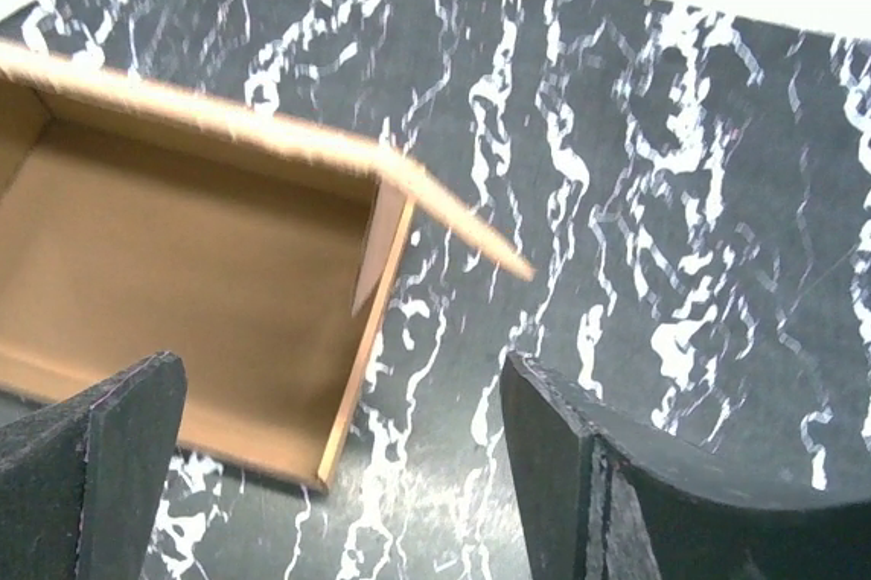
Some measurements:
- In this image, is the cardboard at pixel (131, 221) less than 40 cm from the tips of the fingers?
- Yes.
